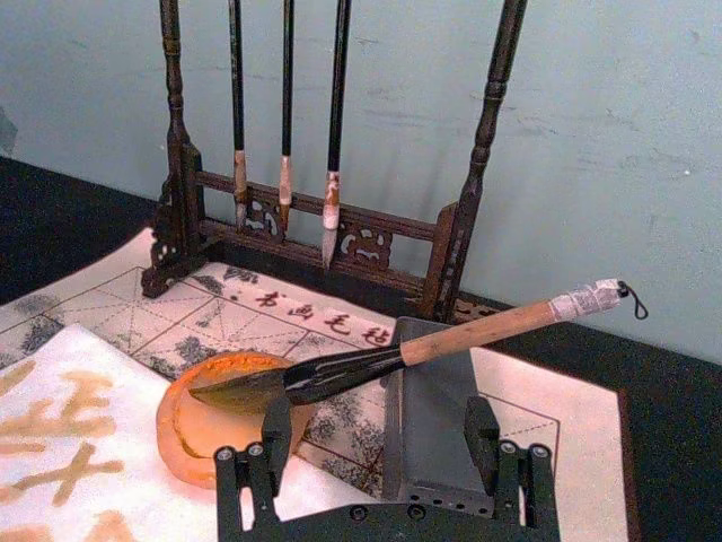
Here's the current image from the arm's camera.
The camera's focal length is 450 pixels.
Input: hey which is further back, the block seen at (434, 425) or the spot at pixel (524, 344)
(1) the block seen at (434, 425) (2) the spot at pixel (524, 344)
Output: 2
Input: What's the depth to the brush seen at (451, 335)?
(1) 46.1cm (2) 23.8cm
Output: 2
Input: does the camera sit more than 10cm from the spot at pixel (185, 492)
(1) No (2) Yes
Output: 2
